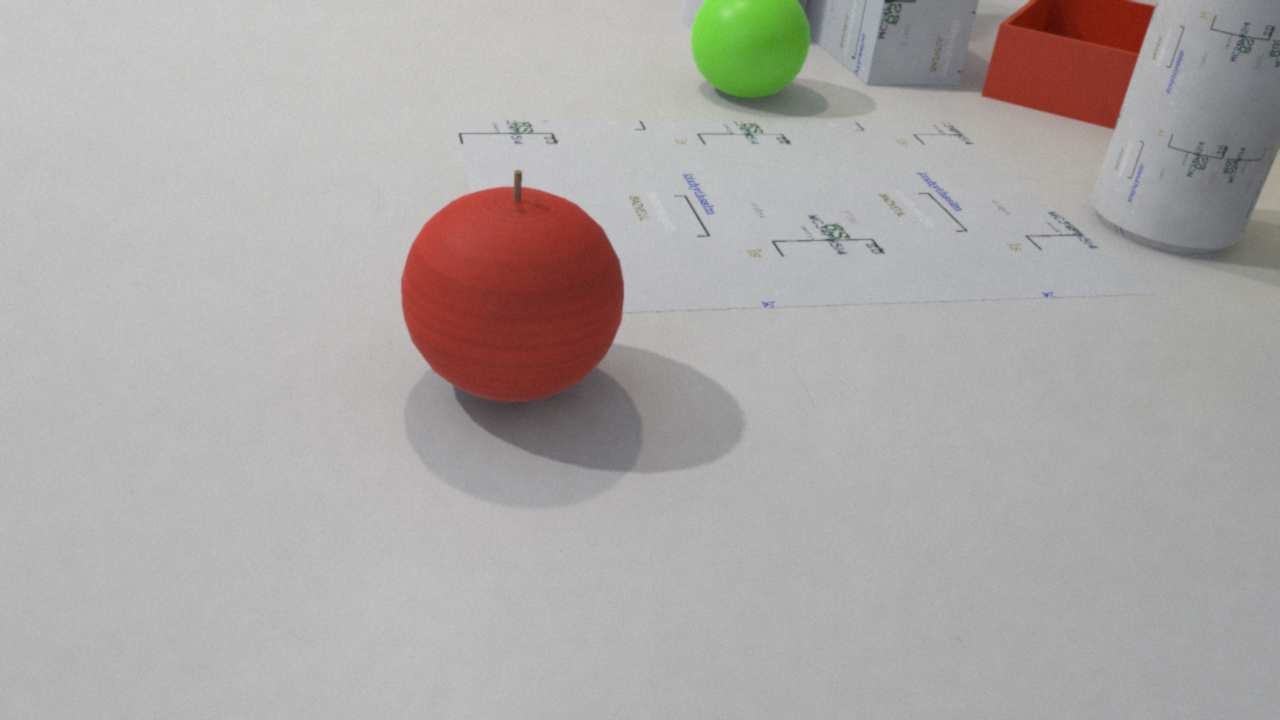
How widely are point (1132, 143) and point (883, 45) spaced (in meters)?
0.215

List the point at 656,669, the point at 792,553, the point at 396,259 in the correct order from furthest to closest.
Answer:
the point at 396,259 > the point at 792,553 > the point at 656,669

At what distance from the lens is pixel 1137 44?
0.800 m

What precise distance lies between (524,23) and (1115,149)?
1.327 feet

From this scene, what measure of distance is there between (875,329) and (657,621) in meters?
0.194

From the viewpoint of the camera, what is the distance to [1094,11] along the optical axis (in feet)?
2.642

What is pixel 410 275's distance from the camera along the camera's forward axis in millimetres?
365

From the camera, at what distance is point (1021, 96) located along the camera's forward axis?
0.717 meters

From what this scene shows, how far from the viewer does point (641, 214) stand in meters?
0.530

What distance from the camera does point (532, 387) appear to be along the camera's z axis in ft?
1.204

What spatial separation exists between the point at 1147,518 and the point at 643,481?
0.546 feet

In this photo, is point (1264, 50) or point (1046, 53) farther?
point (1046, 53)

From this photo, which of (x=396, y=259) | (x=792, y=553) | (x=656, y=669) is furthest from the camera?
(x=396, y=259)

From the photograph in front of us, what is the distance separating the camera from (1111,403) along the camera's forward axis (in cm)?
42.7

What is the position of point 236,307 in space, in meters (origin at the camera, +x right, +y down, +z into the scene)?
(-0.154, -0.020, 0.428)

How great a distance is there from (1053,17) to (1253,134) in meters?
0.343

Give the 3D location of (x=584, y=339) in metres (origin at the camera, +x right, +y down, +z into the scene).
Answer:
(-0.018, -0.007, 0.363)

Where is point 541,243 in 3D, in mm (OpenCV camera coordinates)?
(-31, -37, 354)

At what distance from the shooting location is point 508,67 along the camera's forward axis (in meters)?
0.693

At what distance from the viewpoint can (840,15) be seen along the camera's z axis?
2.488 feet

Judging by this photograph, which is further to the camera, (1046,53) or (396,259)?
(1046,53)

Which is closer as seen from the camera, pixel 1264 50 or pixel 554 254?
pixel 554 254

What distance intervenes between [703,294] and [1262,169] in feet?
0.915
